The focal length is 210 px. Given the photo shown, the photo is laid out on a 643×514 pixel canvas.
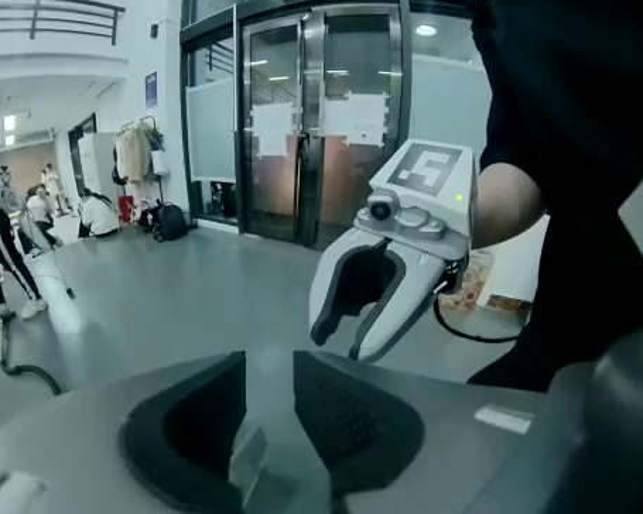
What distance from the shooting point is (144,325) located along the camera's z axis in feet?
3.184

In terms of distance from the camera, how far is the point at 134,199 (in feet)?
6.439

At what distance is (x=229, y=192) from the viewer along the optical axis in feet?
7.368

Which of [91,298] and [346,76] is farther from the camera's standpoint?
[346,76]

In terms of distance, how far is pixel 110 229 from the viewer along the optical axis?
1787 millimetres

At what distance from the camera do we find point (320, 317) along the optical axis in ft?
0.520

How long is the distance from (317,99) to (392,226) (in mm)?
1868

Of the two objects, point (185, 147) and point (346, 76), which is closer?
point (346, 76)

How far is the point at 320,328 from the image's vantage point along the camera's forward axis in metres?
0.153

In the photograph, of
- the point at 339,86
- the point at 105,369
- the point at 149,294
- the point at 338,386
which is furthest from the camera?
the point at 339,86

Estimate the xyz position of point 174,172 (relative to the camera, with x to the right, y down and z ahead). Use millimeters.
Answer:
(-1662, -998, 1987)

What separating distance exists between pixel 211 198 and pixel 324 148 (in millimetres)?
1551

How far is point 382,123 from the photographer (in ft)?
5.004

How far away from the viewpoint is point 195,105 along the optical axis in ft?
5.942

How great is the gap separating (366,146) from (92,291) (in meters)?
2.480

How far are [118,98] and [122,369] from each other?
3.484 meters

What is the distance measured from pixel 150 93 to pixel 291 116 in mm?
1769

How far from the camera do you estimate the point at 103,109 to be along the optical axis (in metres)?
1.811

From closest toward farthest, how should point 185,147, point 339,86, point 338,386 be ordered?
point 338,386 < point 339,86 < point 185,147

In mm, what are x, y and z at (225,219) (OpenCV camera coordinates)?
(-1131, -453, 2341)

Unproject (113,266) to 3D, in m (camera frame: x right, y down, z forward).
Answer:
(-1.857, 0.101, 1.366)

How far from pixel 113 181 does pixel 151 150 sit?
1.149 metres
